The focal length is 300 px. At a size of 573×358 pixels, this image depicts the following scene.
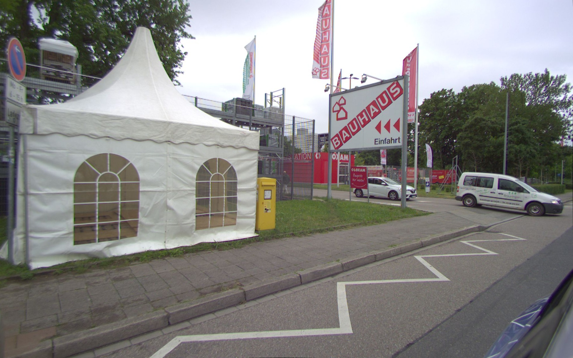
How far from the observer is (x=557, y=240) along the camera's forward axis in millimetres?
7597

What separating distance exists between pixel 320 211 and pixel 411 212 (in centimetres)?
369

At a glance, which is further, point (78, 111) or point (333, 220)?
point (333, 220)

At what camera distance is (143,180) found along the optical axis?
209 inches

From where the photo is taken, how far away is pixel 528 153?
4135 cm

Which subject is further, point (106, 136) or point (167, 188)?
point (167, 188)

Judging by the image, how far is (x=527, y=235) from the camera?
8.41m

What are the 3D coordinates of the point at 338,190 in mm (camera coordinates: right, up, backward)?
(5353, -1344, -28548)

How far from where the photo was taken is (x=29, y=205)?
172 inches

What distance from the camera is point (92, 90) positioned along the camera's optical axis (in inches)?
243

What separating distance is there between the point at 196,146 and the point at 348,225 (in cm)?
500

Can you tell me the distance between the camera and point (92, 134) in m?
4.81

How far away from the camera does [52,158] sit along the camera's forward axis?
4514mm

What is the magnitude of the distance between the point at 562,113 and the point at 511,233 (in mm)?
53346

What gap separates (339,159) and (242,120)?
23874mm

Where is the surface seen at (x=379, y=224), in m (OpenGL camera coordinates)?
(2.96, -1.45, -9.10)

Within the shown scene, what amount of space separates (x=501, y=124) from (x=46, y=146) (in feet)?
175

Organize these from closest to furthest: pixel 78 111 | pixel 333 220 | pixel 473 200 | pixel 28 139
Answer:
pixel 28 139
pixel 78 111
pixel 333 220
pixel 473 200

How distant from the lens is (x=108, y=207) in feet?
27.9

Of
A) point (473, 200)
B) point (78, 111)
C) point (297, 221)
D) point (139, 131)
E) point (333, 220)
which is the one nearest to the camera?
point (78, 111)

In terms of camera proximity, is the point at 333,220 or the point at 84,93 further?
the point at 333,220

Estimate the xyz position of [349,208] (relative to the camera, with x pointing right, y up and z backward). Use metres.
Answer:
(2.59, -1.23, -11.53)

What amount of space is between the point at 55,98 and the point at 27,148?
694cm
